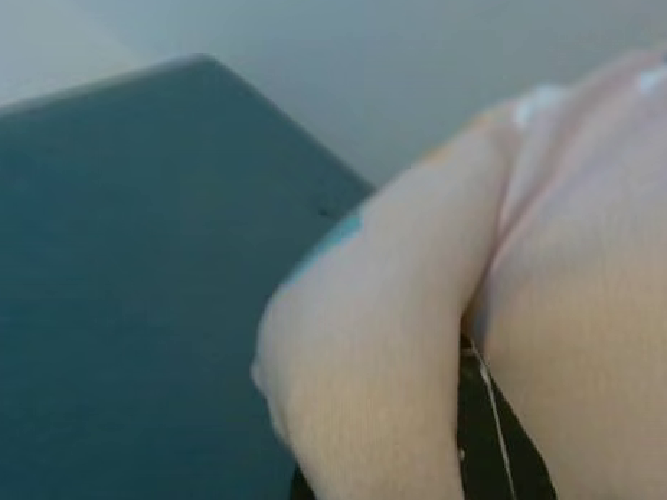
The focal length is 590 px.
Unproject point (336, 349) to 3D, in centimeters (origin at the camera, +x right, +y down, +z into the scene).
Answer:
(0.0, 1.2, 7.0)

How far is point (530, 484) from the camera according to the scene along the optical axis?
0.064 meters

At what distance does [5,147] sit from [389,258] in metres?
0.267

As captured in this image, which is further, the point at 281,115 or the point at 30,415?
the point at 281,115

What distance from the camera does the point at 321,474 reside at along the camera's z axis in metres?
0.063

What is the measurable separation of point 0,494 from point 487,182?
6.28 inches

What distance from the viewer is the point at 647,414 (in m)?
0.074

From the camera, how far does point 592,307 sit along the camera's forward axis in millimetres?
89

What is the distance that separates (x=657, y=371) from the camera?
3.03 inches

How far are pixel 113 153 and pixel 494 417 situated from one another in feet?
1.080

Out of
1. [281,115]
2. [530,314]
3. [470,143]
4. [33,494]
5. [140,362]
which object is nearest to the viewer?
[530,314]

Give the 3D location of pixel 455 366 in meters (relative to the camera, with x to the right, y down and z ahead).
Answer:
(0.016, 0.015, 0.075)

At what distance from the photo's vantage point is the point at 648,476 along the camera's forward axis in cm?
7.0

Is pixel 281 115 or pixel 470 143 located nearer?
pixel 470 143

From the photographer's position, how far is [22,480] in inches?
6.92

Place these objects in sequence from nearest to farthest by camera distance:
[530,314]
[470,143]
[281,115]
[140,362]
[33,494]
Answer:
[530,314] → [470,143] → [33,494] → [140,362] → [281,115]

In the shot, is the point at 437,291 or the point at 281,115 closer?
the point at 437,291

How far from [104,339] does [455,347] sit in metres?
0.196

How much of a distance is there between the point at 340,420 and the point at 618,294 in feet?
0.166

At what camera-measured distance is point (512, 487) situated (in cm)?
6.4

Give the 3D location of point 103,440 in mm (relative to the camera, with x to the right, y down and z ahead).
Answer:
(-79, 66, 203)

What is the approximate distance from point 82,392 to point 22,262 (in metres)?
0.065

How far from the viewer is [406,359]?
2.71 inches
